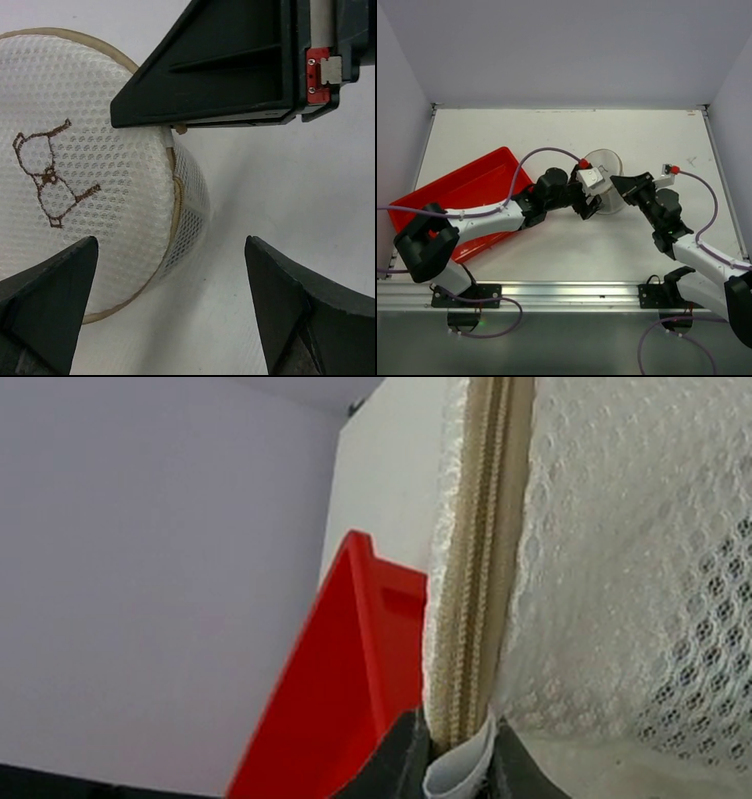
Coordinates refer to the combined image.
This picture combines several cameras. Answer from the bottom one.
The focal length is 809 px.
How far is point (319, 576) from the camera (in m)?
0.911
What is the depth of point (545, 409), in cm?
13.9
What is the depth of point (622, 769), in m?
0.148
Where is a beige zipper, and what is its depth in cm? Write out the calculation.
Location: (478, 480)
Endpoints: (455, 511), (521, 520)
Size in pixels = √((521 − 455)² + (520 − 511)²) = 67 px
Real size ≈ 1.1 cm
Depth = focal length × real size / size in pixels = 809 × 1.1 / 67 = 13.3 cm
